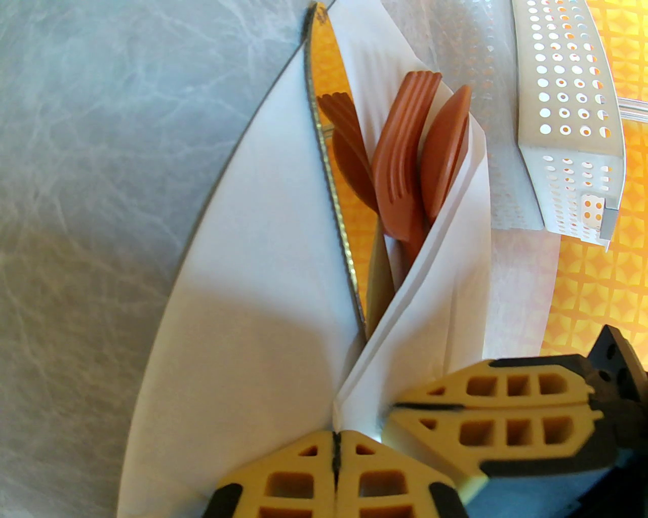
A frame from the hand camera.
Question: Determine whether the gripper is lined up with the knife at (329, 152) to a tolerance of 1 in.
Answer: no

Question: Point the gripper at the paper napkin at (243, 303): going by the camera picture, up or down?
Answer: Up, in the camera frame.

Question: Can you tell how far the knife at (329, 152) is from the camera? No need to be exact.
Answer: 3 in, roughly.

